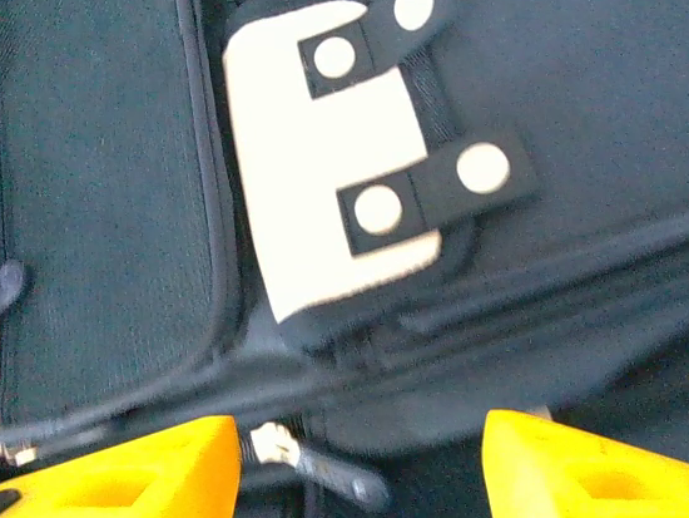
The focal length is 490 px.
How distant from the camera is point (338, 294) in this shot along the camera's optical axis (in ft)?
0.471

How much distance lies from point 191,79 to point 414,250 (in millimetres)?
100

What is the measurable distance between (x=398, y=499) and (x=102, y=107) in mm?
172

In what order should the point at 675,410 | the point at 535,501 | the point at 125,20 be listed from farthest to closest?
the point at 125,20 → the point at 675,410 → the point at 535,501

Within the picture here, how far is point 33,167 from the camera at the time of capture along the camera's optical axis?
194 millimetres

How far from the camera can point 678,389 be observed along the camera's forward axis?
0.126 metres

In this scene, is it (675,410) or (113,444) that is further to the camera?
(113,444)

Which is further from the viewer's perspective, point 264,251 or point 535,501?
point 264,251

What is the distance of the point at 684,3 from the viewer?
0.134 metres

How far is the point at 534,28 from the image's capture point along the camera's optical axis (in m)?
0.147

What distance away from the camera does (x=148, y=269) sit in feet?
0.526

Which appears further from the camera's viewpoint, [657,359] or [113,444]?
[113,444]

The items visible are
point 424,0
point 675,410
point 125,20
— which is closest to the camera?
point 675,410

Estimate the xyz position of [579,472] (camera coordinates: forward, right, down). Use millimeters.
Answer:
(70, 34, 31)

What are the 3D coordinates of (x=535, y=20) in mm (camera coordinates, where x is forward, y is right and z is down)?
(147, 59, -73)

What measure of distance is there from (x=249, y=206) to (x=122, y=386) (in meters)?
0.069

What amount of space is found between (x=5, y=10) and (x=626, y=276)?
0.893 feet

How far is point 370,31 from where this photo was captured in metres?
0.163

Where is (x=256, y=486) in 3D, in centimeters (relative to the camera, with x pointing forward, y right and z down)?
(15.7, -2.8, 7.2)

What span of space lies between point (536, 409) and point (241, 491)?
0.314 feet

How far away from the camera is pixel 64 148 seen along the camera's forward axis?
0.620 ft

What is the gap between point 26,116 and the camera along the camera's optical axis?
0.660 ft

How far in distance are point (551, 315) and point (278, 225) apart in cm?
8.5
